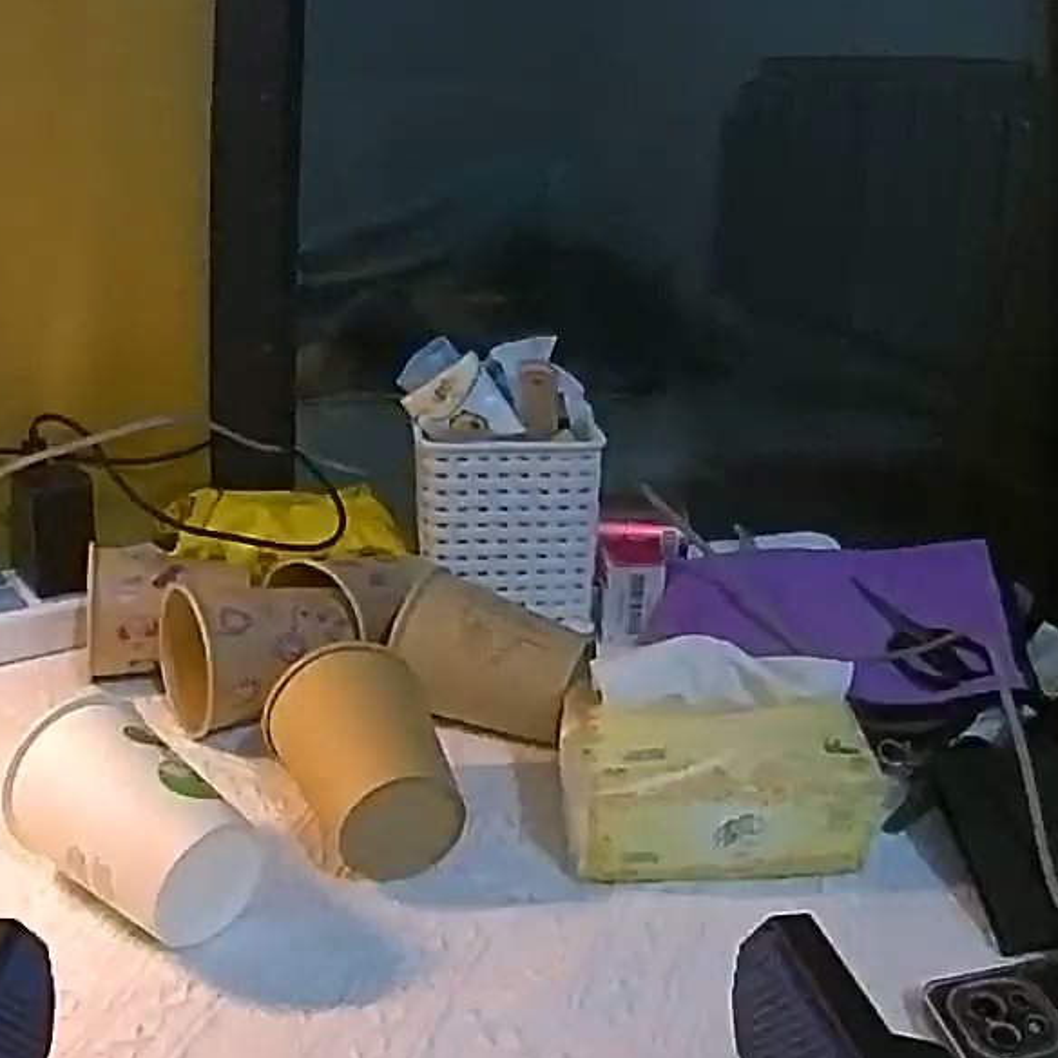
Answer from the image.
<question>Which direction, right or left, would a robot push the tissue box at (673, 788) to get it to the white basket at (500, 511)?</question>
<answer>Left</answer>
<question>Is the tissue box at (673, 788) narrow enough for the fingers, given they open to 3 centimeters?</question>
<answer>No</answer>
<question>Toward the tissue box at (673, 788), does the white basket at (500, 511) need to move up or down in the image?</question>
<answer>Down</answer>
